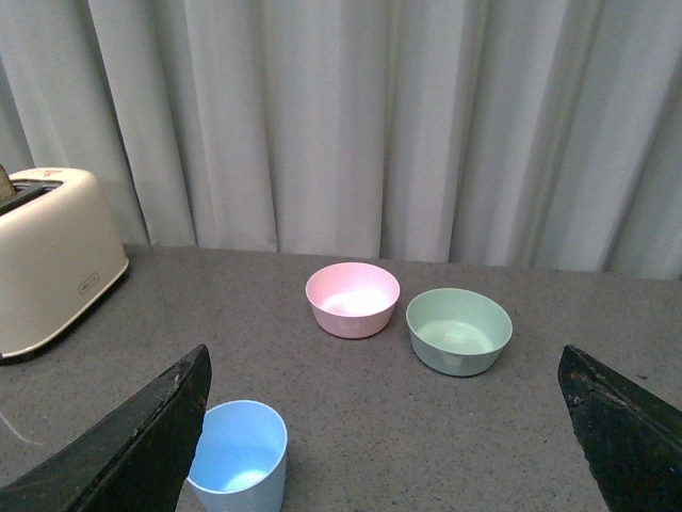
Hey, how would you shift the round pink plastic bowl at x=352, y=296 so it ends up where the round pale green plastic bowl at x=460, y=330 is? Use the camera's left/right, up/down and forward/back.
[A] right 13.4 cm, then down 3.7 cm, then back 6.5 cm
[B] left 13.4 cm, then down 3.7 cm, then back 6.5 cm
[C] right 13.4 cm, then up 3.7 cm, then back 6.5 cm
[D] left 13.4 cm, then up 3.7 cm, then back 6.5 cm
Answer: [A] right 13.4 cm, then down 3.7 cm, then back 6.5 cm
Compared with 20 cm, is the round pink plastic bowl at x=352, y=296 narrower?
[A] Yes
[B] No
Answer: [A] Yes
